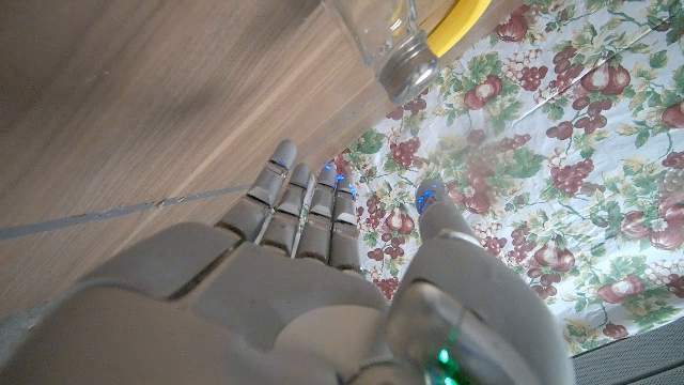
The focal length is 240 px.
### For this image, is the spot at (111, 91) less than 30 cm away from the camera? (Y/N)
Y

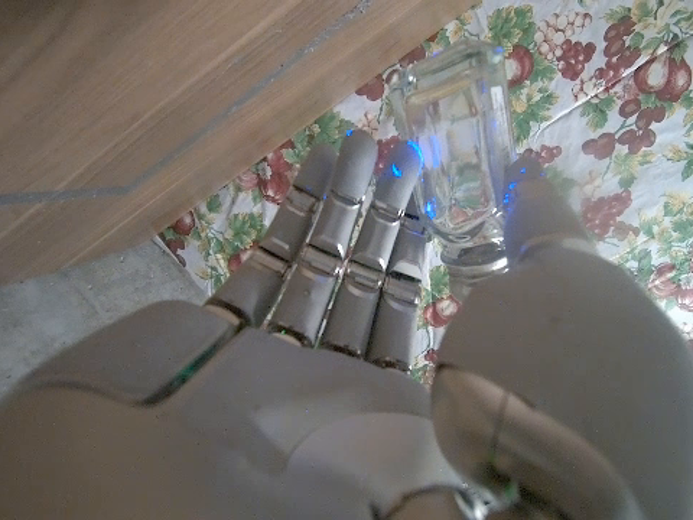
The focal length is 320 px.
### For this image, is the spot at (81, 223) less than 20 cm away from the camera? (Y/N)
N

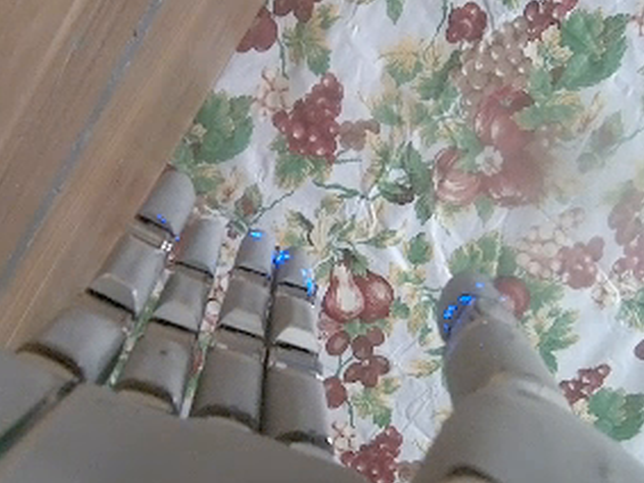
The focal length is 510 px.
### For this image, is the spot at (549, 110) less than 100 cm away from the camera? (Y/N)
Y

